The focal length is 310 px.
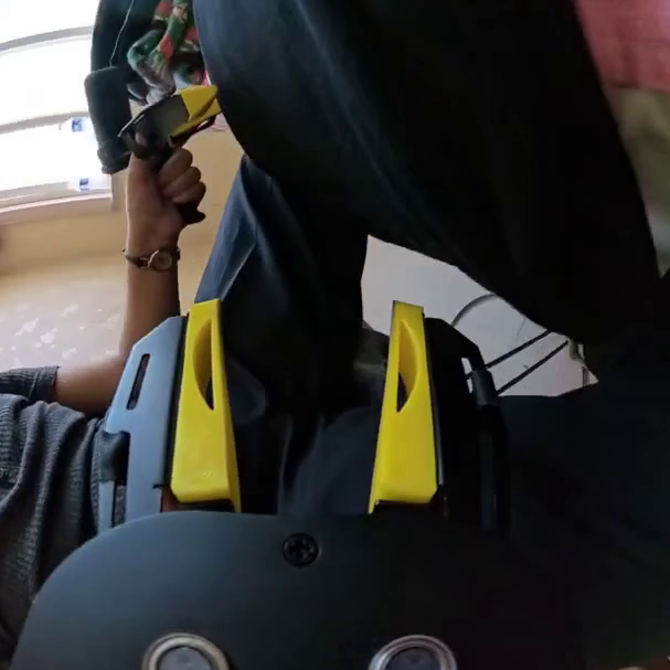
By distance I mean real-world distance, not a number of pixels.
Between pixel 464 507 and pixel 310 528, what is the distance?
0.116ft

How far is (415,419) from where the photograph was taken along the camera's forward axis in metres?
0.077

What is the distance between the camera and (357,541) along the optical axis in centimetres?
4.8

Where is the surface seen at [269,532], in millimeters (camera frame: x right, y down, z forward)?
(-11, 35, 48)

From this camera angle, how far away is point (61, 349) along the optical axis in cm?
79.3

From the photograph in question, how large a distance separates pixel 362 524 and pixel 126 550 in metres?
0.043

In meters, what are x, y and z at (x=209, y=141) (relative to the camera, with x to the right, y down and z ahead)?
(-0.595, -0.930, 1.232)

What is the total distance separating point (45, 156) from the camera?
3.010 ft

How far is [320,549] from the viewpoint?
1.85 inches

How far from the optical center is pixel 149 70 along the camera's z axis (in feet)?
0.952

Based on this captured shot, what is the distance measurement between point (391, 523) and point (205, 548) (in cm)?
3.3

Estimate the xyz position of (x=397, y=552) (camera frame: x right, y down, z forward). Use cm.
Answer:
(1.2, 3.8, 4.7)

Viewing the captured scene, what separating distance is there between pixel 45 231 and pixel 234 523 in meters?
1.781

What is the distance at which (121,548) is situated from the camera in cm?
4.0

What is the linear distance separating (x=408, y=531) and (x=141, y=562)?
0.157ft

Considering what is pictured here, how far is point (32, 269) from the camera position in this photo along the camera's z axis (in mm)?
1050

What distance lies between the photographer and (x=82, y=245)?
1.177 metres
